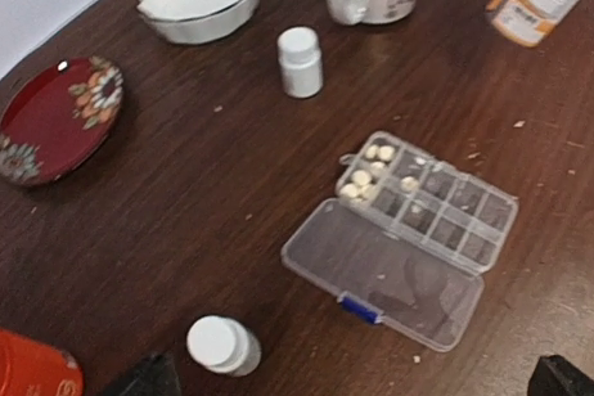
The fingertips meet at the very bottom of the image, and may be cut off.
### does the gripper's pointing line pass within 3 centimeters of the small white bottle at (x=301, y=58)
No.

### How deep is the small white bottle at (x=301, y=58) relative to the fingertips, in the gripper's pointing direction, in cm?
28.6

